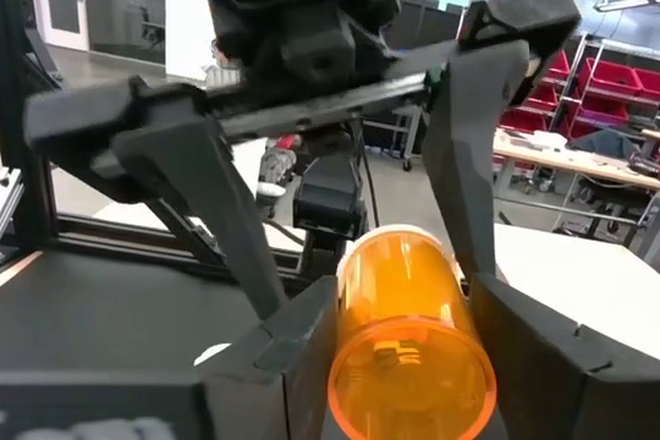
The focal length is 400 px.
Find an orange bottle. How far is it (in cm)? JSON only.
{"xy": [413, 380], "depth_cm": 9.2}
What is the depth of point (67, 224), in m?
0.523
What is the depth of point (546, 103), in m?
4.085
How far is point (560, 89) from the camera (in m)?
4.078
